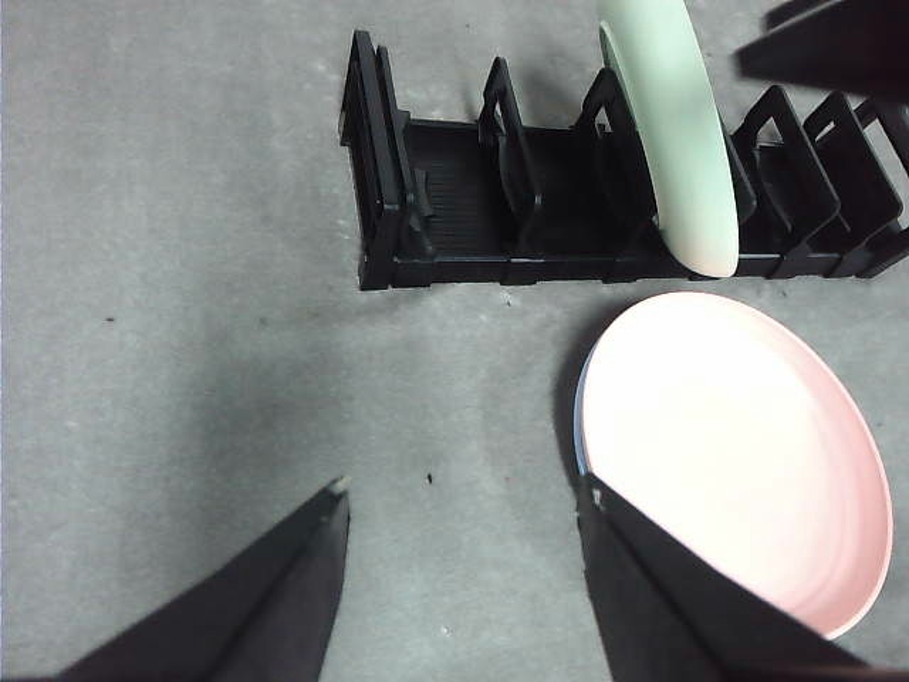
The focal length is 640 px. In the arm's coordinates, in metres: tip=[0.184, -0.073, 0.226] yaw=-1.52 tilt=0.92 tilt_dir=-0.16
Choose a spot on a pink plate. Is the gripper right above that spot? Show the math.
Pink plate: at (725, 429)
Where the gripper would land: (350, 629)
Gap right in the picture ≈ 0.219 m
Gap up in the picture ≈ 0.116 m
Picture right, in the arm's axes = (cos(yaw), sin(yaw)) = (cos(-1.52), sin(-1.52)) = (0.051, -0.999)
Picture up, in the arm's axes = (-sin(yaw), cos(yaw)) = (0.999, 0.051)
Move = gap right × picture right + gap up × picture up = 0.219 × (0.051, -0.999) + 0.116 × (0.999, 0.051) = (0.127, -0.213) m
New position = tip + move = (0.184, -0.073) + (0.127, -0.213) = (0.311, -0.286) m
Length of the move = √(0.127² + (-0.213)²) = 0.248 m
Lined up (within 0.02 m)? 0.248 ≥ 0.02, so no
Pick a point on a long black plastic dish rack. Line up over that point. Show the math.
Long black plastic dish rack: at (490, 199)
Where the gripper would land: (350, 629)
Gap right in the picture ≈ 0.067 m
Gap up in the picture ≈ 0.255 m
Picture right, in the arm's axes = (cos(yaw), sin(yaw)) = (cos(-1.52), sin(-1.52)) = (0.051, -0.999)
Picture up, in the arm's axes = (-sin(yaw), cos(yaw)) = (0.999, 0.051)
Move = gap right × picture right + gap up × picture up = 0.067 × (0.051, -0.999) + 0.255 × (0.999, 0.051) = (0.258, -0.054) m
New position = tip + move = (0.184, -0.073) + (0.258, -0.054) = (0.442, -0.127) m
Length of the move = √(0.258² + (-0.054)²) = 0.264 m
Lined up before moving (within 0.02 m)? 0.264 ≥ 0.02, so no
